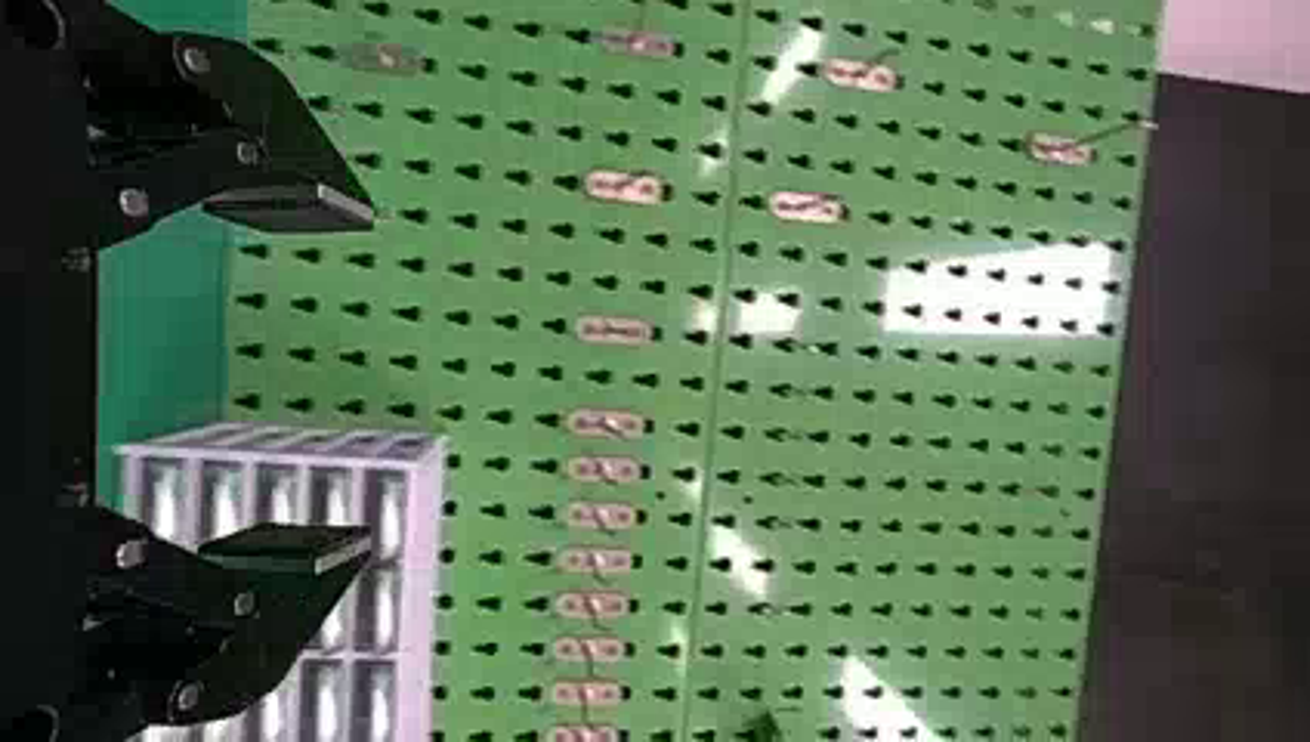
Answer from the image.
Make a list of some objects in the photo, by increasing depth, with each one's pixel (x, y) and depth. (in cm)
1. white plastic organizer box: [366, 675], 55.0 cm
2. green pegboard: [767, 353], 73.5 cm

